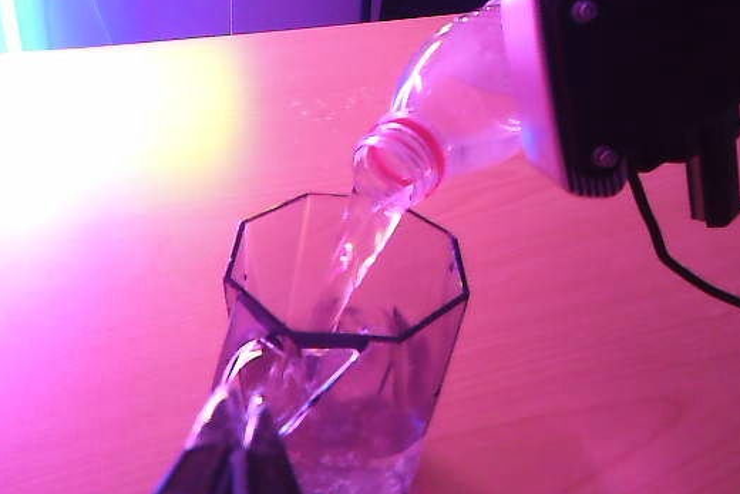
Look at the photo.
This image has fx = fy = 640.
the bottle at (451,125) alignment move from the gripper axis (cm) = 6.2 right, then 2.7 down
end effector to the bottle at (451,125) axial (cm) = 15.1
